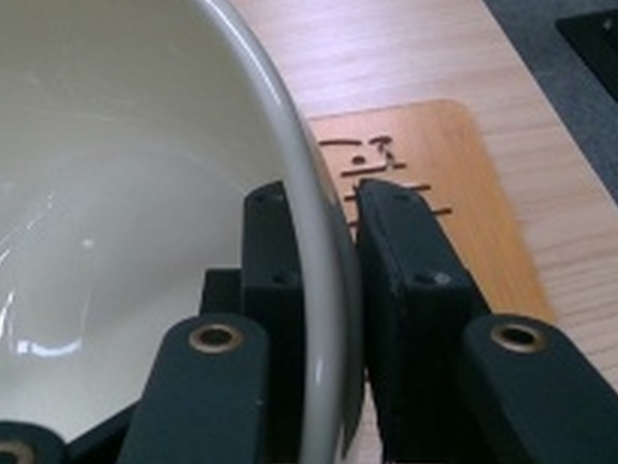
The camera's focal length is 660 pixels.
### How far from the camera would you say the spot at (426,348) is? In inches, please. Roughly is fine.
3 inches

### What is the distance between the camera and the spot at (134,314)? In inches, please. Roughly is fine.
6 inches

### Let me know the depth of the spot at (529,4). In inches, please. Roughly is fine.
61 inches

### Camera-to-spot at (583,218) range? In inches, please. Roughly is fine.
10 inches

### Report the depth difference of the spot at (137,239) with respect to the spot at (330,245). In inches, please. Roughly is fine.
3 inches

### does the camera sit more than 1 inch from the spot at (161,384)
Write 1 for yes and 0 for no.
1

### Work out how far the spot at (134,314) is from the spot at (583,218). In inches, please. Roughly is fine.
7 inches

